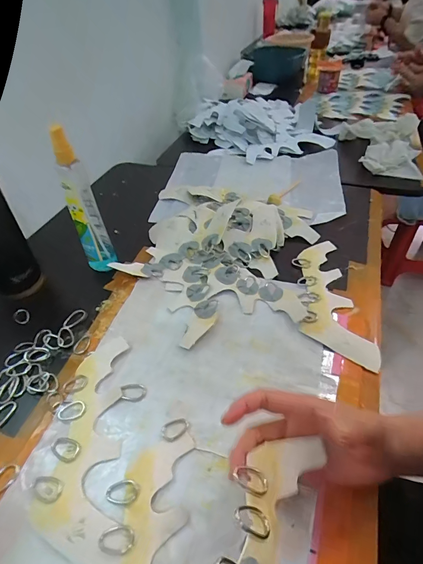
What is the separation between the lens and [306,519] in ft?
0.94

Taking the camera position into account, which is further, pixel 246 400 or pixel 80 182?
pixel 80 182

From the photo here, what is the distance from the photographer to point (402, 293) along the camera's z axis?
1.44 metres

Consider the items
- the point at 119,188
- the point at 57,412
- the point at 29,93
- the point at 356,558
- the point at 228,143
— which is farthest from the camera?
the point at 29,93

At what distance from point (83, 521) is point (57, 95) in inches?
48.26

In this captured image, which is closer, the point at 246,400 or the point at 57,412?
the point at 246,400

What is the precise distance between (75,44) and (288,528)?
48.00 inches

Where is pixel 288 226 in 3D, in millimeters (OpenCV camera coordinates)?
(129, -93, 570)

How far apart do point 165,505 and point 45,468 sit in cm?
12.6

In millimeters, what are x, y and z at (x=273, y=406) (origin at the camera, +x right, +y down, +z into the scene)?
(52, 104, 283)

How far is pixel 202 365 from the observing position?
402 millimetres

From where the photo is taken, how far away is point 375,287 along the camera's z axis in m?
0.47

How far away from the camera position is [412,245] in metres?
1.59

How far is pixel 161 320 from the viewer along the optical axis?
45.3 cm

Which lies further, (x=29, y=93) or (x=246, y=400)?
(x=29, y=93)

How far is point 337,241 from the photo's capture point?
55.3 cm

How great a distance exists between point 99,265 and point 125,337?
0.528 feet

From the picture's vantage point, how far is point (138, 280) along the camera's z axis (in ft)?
1.68

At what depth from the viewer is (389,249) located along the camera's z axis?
1.56 metres

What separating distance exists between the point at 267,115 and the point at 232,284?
0.62m

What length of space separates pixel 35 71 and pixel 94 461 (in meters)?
1.20

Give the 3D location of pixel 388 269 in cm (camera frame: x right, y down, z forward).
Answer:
(81.8, -5.9, 156.0)

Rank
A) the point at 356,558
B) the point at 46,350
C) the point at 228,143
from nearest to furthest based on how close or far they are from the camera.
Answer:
the point at 356,558 < the point at 46,350 < the point at 228,143
